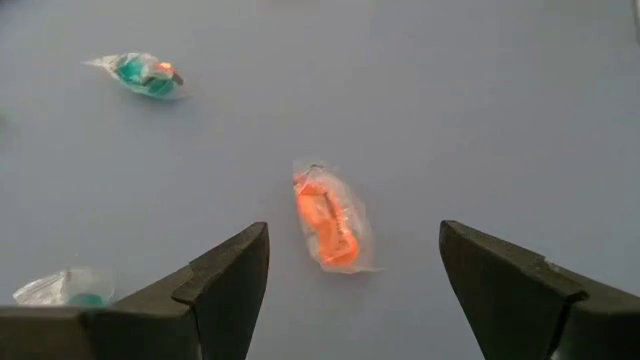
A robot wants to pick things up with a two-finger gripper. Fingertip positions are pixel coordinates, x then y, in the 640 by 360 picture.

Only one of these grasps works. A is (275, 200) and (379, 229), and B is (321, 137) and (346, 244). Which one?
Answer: A

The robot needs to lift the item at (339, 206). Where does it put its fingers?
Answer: [[279, 230], [368, 205]]

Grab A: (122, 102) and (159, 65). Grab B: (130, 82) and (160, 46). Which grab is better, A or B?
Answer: A

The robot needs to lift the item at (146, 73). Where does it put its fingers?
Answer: [[103, 106], [189, 64]]

